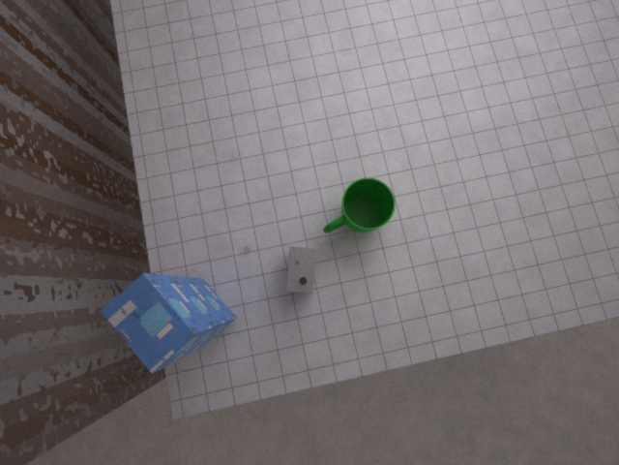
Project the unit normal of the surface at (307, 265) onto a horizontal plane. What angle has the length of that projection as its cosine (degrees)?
90 deg.
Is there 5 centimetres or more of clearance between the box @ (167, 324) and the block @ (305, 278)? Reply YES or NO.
YES.
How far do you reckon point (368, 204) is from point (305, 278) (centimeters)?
19 centimetres.
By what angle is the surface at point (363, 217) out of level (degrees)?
0 deg.
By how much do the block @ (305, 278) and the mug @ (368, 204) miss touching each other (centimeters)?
3 centimetres.
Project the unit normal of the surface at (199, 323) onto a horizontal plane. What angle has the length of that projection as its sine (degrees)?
90 deg.
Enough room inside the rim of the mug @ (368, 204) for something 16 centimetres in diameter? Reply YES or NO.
NO.
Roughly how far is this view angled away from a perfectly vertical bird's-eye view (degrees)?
9 deg.
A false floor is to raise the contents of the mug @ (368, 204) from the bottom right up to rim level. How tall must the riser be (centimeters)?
9 centimetres.
